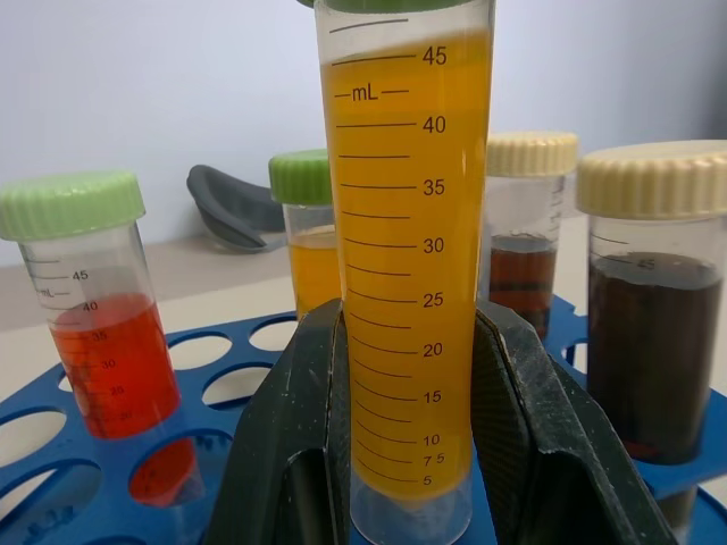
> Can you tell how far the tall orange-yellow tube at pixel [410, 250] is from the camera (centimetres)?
Looks like 7.5 centimetres.
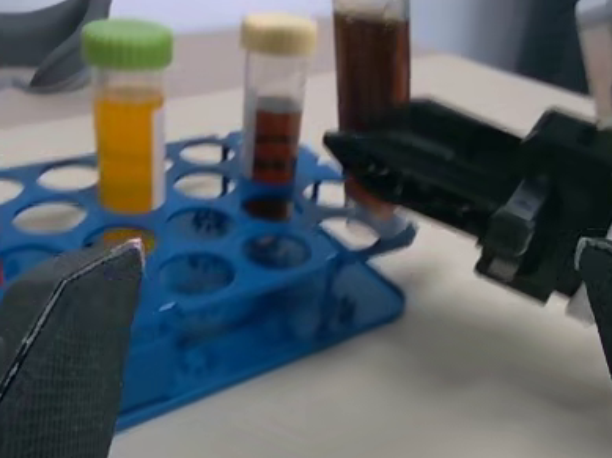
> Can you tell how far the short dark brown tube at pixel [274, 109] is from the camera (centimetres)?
Looks like 28.3 centimetres.
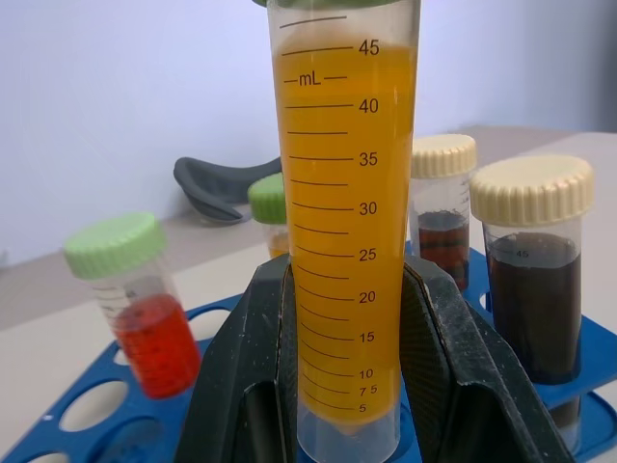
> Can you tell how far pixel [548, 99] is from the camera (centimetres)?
Looks like 82.1 centimetres.
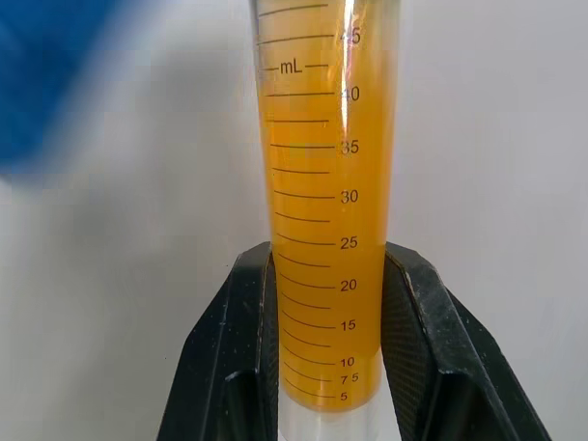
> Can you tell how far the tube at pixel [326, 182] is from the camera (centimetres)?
Looks like 7.3 centimetres.
